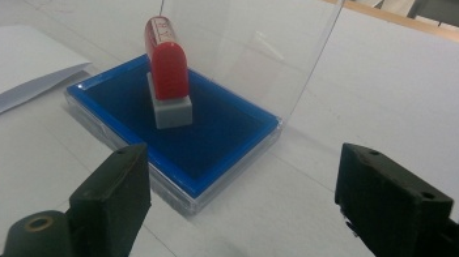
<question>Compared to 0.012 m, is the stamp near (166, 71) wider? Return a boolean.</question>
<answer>True</answer>
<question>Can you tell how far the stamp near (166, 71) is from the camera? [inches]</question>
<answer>6.3 in.</answer>
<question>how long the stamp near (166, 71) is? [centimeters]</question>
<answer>6.8 cm.</answer>
